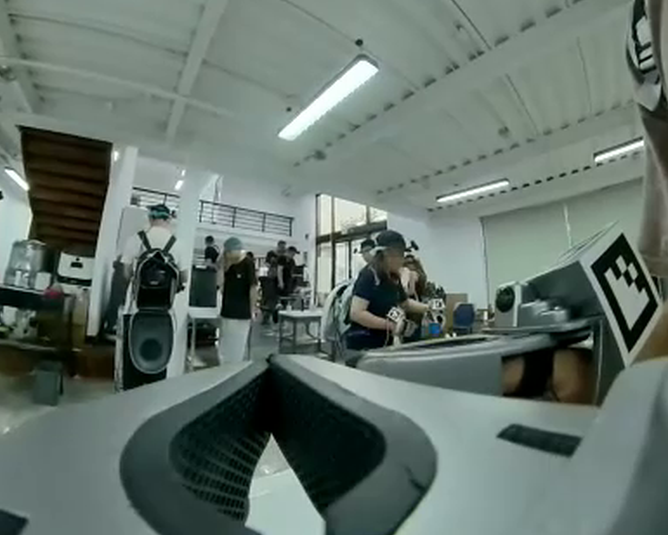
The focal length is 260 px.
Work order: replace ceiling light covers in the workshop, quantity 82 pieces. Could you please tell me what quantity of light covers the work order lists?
82 pieces

Which is closer to where the photo was taken from, the surface at (x=143, y=110) or the staircase seen at (x=68, y=186)?
The surface at (x=143, y=110)

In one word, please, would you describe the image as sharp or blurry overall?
Blurry

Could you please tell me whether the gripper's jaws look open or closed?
Closed at the tips

I want to know how far the spot seen at (x=148, y=343) is from the camera.
5.0 feet

Depth estimate for the surface at (x=96, y=343), please.
6.8 feet

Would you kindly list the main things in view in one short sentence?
There are several people, tables, ceiling lights, a railing, a backpack, windows and a black-and-white square marker.

